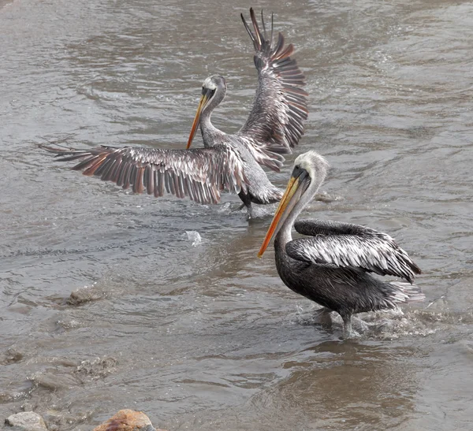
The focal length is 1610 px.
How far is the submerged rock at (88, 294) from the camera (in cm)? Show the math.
Endpoints: (66, 300), (104, 289)
True span ≈ 26.1 cm
Span in pixels = sqrt((104 - 66)^2 + (300 - 289)^2) = 40 px
Distance = focal length * true span / span in pixels = 1610 * 26.1 / 40 = 1050.5 cm
